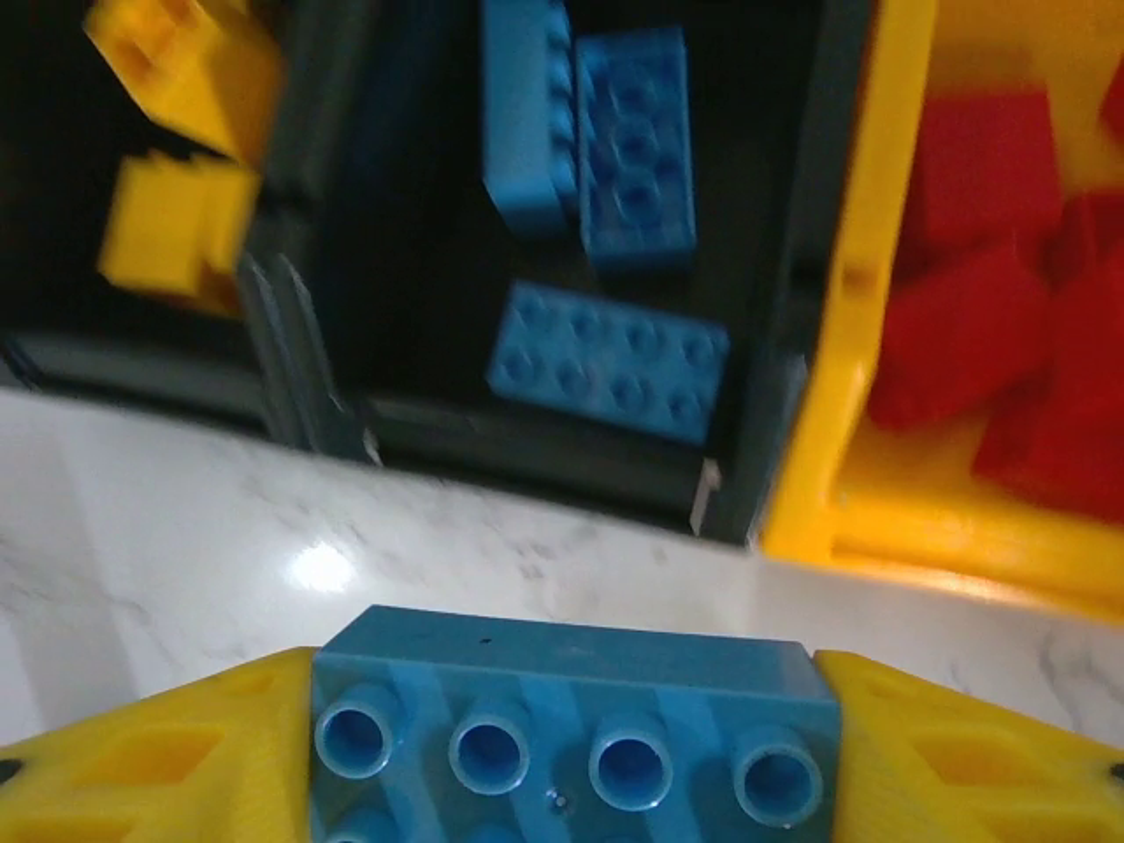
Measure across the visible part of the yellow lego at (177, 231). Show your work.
Physical span ≈ 4.3 cm
Edge pixels: (167, 295), (189, 161)
Apparent span = sqrt((189 - 167)^2 + (295 - 161)^2) = 136 px
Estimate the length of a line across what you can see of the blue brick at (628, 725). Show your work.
Physical span ≈ 6.1 cm
Edge pixels: (313, 725), (840, 725)
Apparent span = 840 - 313 = 527 px
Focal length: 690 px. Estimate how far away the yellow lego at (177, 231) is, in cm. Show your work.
Distance = focal length * physical span / apparent span = 690 * 4.3 / 136 = 21.8 cm
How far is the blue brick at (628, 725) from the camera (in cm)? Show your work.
Distance = focal length * physical span / apparent span = 690 * 6.1 / 527 = 8.0 cm
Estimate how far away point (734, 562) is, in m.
0.204
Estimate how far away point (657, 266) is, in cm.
20.6
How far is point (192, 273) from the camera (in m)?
0.211
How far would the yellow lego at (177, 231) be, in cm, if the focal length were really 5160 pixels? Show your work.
Distance = focal length * physical span / apparent span = 5160 * 4.3 / 136 = 163.1 cm
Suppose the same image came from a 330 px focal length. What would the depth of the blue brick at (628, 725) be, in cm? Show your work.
Distance = focal length * physical span / apparent span = 330 * 6.1 / 527 = 3.8 cm
